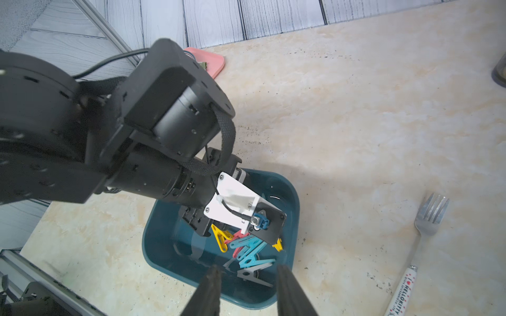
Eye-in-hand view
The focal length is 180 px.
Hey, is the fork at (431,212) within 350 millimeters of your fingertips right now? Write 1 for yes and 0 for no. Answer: 1
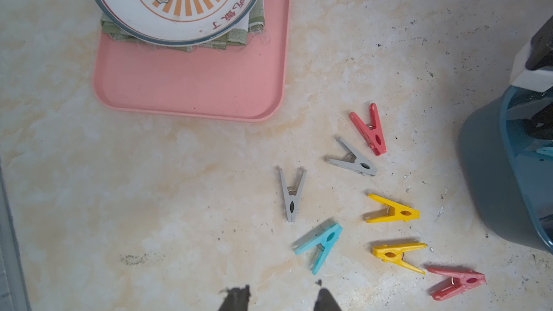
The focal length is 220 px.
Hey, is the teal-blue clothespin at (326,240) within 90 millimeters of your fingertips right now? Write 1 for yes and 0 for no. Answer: 0
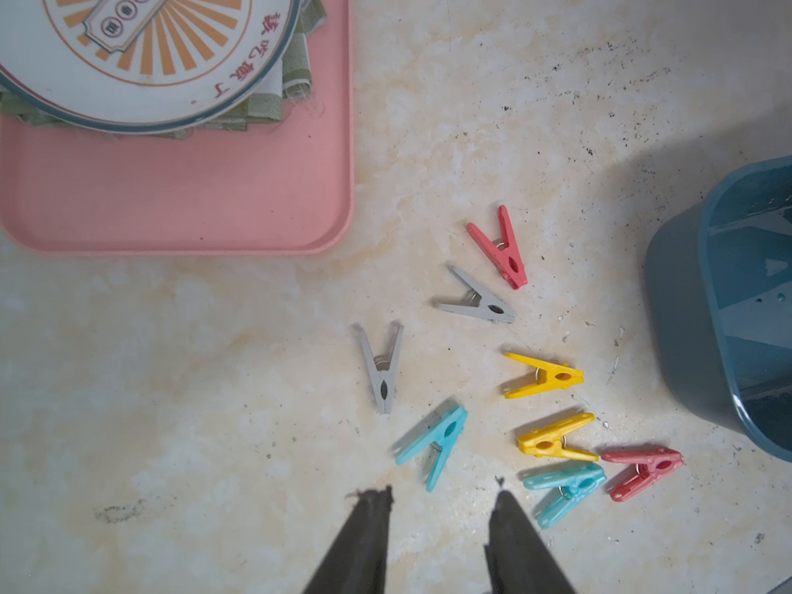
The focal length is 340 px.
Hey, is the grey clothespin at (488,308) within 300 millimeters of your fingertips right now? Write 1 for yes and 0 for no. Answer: 1
